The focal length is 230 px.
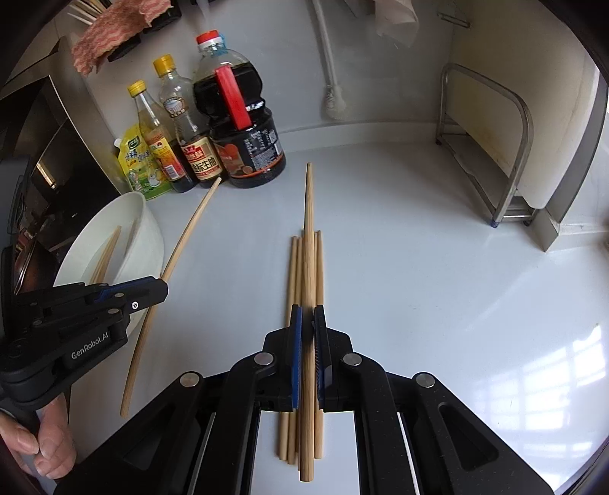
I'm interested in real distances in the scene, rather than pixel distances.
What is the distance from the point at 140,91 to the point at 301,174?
1.063 feet

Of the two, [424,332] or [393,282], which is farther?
[393,282]

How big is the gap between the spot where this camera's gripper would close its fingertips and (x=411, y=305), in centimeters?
12.5

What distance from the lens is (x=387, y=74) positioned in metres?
0.273

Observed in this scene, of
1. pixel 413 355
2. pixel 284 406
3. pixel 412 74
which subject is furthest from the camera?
pixel 412 74

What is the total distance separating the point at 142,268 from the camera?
0.783 ft

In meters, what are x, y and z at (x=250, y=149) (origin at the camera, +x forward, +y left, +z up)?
(0.302, 0.079, 0.157)

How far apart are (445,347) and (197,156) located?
0.425 metres

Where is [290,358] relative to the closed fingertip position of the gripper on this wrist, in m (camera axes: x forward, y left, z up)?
(-0.050, 0.006, 0.001)

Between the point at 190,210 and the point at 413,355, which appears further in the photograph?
the point at 190,210

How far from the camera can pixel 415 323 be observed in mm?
194

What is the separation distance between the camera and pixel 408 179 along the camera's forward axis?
304 mm

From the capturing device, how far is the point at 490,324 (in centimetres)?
17.2

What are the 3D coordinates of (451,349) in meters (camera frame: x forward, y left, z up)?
(0.171, -0.132, -0.082)

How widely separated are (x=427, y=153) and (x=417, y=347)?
32.3cm

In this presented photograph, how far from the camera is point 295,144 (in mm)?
392

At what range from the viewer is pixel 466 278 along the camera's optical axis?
205mm

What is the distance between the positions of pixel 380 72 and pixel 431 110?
0.383 feet

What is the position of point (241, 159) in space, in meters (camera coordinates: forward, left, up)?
(0.312, 0.094, 0.147)

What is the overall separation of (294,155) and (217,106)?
0.173m

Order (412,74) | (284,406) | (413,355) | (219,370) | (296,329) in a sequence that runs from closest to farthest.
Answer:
(284,406) → (296,329) → (413,355) → (219,370) → (412,74)

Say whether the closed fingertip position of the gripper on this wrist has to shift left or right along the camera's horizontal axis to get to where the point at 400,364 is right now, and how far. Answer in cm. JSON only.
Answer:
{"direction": "right", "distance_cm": 8.2}

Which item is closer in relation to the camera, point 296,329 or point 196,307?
point 296,329

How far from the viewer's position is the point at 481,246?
220 millimetres

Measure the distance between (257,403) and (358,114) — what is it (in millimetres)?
420

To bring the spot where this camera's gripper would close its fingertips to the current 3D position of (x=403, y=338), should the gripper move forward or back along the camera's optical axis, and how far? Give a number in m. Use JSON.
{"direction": "forward", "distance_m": 0.060}

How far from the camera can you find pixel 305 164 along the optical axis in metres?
0.370
